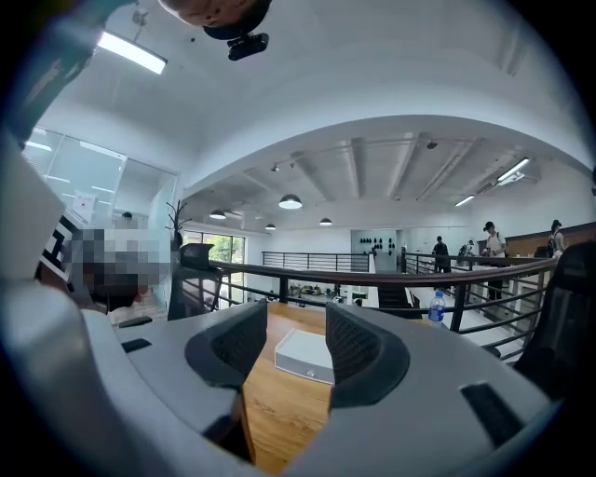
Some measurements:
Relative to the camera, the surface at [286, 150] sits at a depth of 130 cm.
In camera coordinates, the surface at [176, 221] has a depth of 153 cm.
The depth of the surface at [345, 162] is 375 cm.
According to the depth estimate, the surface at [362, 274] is 86 cm from the camera.
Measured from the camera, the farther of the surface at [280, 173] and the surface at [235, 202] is the surface at [235, 202].
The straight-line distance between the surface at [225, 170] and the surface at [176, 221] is 95 cm.
